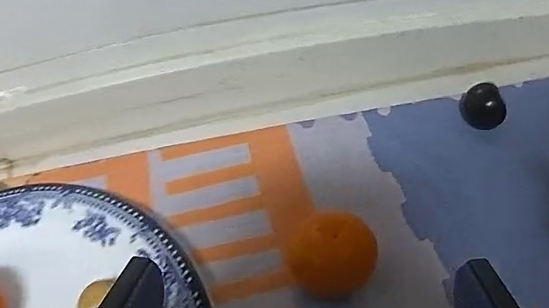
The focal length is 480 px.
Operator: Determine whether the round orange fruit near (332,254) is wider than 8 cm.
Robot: no
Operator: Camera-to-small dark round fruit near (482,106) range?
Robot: around 28.6 cm
